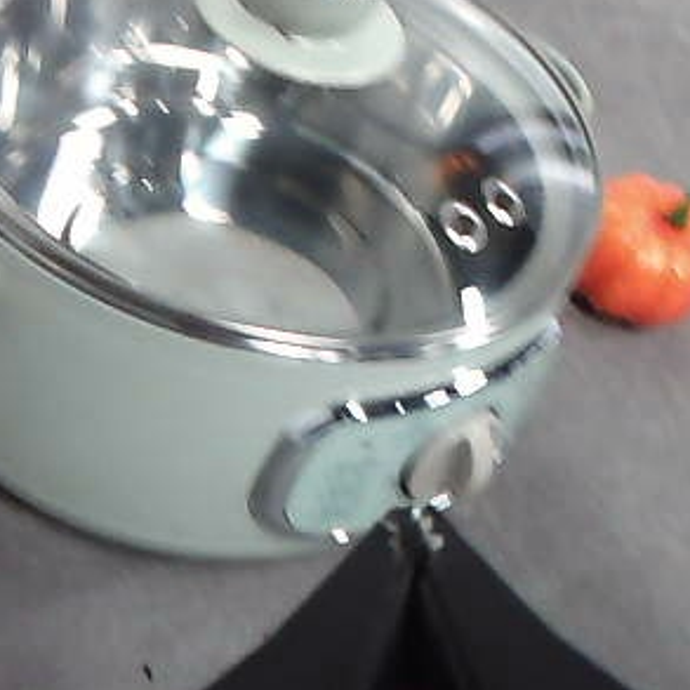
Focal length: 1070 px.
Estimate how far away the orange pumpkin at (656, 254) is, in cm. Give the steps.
True size ≈ 7.5 cm
Endpoints: (636, 324), (677, 187)
Size in pixels = √((677 − 636)² + (324 − 187)²) = 143 px
Distance from the camera = focal length × true size / size in pixels = 1070 × 7.5 / 143 = 56.1 cm
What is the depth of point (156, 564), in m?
0.39
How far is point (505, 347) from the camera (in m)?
0.33
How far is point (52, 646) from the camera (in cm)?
36.0
